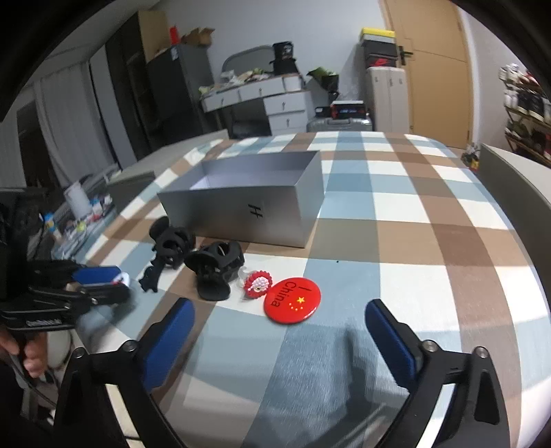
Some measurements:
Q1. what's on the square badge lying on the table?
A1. It's round, not square; it says China.

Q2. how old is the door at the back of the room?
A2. Can't tell the door's age from a photo.

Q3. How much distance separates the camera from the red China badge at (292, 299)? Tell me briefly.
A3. About 148 millimetres from the camera.

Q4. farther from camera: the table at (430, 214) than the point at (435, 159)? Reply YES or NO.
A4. NO.

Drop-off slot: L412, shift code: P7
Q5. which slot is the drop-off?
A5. The drop-off slot is L412.

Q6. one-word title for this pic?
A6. Workshop

